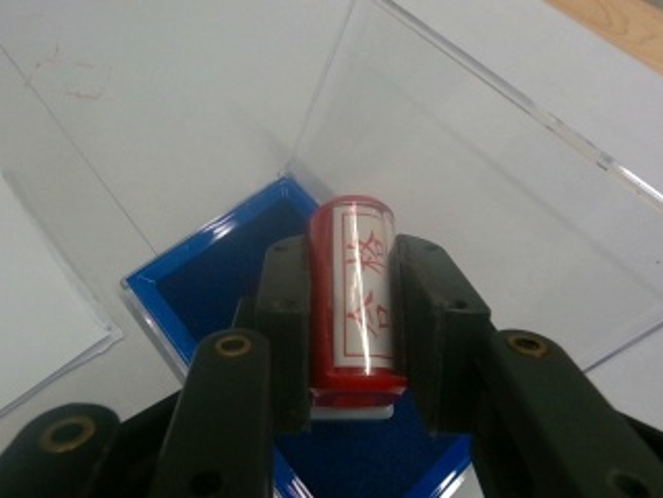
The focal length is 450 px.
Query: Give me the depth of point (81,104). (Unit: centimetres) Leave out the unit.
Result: 23.3
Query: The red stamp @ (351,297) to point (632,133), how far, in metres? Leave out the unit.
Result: 0.245
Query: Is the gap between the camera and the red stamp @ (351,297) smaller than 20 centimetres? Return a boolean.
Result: True
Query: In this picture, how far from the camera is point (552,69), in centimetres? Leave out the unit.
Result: 27.7
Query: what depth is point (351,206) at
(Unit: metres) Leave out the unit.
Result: 0.098
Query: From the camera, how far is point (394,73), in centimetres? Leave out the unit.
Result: 18.6
